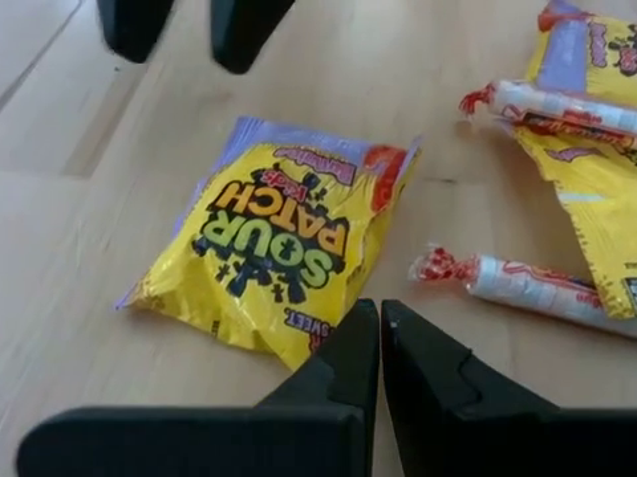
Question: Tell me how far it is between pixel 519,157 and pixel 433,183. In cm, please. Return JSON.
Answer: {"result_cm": 3.5}

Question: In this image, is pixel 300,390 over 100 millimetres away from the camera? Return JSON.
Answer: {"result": false}

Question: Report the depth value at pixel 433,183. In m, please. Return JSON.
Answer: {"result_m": 0.143}

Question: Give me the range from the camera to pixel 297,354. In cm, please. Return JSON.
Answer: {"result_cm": 9.9}

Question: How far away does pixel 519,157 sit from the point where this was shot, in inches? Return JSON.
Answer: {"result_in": 5.9}

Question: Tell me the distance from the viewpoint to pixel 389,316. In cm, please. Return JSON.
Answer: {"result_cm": 9.3}

